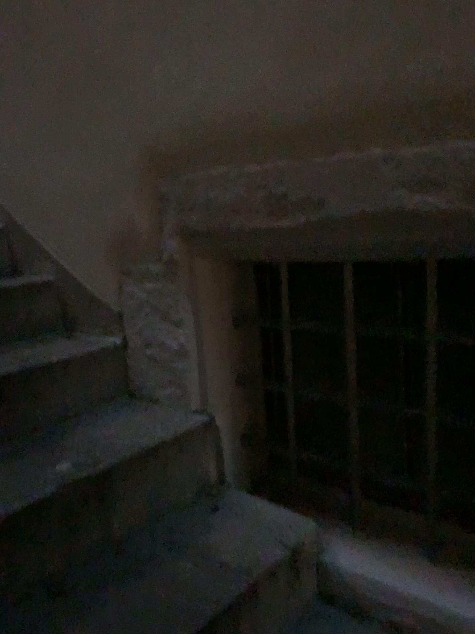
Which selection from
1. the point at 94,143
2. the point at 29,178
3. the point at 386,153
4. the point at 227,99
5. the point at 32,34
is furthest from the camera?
the point at 29,178

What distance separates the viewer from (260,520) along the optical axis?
3.87 feet

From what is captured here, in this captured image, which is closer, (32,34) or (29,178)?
(32,34)

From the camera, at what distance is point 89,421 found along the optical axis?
135 cm

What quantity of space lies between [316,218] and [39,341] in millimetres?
873

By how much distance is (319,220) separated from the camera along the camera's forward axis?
1.05 meters

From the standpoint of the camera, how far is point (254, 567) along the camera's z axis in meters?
1.07

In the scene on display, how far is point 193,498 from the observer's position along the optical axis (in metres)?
1.31

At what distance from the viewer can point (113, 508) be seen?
45.0 inches

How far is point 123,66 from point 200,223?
0.46m

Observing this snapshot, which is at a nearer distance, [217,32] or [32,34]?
[217,32]

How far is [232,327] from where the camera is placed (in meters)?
1.39

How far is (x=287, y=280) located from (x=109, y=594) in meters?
0.75

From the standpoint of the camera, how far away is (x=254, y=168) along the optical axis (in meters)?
1.11

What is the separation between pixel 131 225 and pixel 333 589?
1.01 metres

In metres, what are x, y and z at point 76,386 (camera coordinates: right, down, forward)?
(-0.43, 0.21, 1.44)

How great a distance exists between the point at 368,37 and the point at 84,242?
3.31 ft

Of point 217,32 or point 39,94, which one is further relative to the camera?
point 39,94

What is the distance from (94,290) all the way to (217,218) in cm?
56

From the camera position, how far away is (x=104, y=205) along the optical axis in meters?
1.49

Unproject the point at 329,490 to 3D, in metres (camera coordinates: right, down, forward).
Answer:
(0.24, 0.46, 1.36)

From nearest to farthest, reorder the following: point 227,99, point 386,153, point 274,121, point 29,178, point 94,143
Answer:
point 386,153, point 274,121, point 227,99, point 94,143, point 29,178

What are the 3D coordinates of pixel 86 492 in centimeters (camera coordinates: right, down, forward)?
(-31, 38, 111)
